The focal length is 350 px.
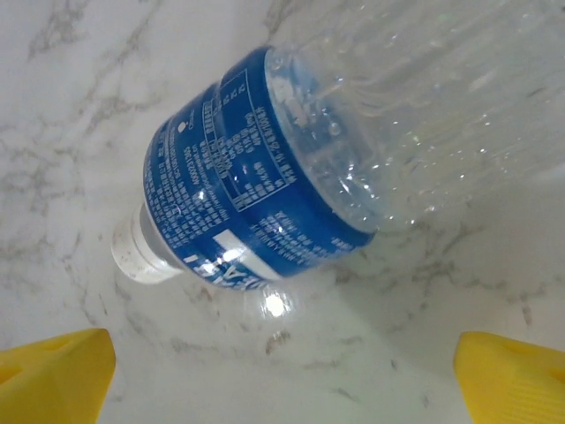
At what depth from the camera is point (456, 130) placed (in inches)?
4.48

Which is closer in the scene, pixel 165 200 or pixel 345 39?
pixel 165 200

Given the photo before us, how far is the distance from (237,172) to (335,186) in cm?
2.4

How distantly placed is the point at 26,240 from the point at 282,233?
9.67 inches

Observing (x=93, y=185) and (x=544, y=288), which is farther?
(x=93, y=185)

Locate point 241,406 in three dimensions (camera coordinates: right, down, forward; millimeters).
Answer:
(-19, 87, 157)

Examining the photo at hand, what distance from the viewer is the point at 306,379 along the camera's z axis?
0.461ft

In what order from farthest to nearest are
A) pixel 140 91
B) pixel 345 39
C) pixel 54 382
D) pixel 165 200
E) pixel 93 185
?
pixel 93 185, pixel 140 91, pixel 345 39, pixel 165 200, pixel 54 382

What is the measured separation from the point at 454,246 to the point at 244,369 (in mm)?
103

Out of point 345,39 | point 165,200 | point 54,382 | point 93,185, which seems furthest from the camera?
point 93,185

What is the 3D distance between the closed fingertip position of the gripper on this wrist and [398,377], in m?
0.06

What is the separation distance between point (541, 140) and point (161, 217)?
113 millimetres

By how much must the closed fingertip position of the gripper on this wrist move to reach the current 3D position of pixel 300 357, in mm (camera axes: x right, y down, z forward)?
(7, 22, 49)

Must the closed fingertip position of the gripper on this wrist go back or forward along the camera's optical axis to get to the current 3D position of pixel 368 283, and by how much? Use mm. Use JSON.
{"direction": "forward", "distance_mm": 35}

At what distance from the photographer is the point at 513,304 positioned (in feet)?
0.35

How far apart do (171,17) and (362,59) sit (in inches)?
4.24

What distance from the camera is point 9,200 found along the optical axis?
0.26 m

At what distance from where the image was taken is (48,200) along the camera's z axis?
233 millimetres

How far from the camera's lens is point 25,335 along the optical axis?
249 millimetres

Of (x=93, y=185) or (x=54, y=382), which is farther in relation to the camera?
(x=93, y=185)

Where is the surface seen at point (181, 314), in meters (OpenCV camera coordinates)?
(-0.051, 0.050, 0.174)

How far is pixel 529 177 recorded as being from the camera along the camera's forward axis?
105mm

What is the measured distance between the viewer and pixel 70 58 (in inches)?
8.63

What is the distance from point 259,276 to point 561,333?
90 millimetres

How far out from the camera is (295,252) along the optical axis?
8.7 centimetres

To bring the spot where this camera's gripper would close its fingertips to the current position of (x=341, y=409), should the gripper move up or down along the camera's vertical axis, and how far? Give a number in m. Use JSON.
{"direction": "down", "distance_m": 0.039}

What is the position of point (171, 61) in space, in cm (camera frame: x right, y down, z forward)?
(-5.6, -7.8, 17.6)
